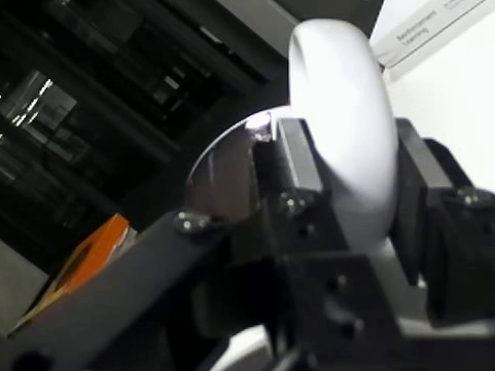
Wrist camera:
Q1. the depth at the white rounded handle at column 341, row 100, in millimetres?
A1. 156 millimetres

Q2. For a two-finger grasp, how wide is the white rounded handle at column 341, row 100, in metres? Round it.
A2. 0.02 metres

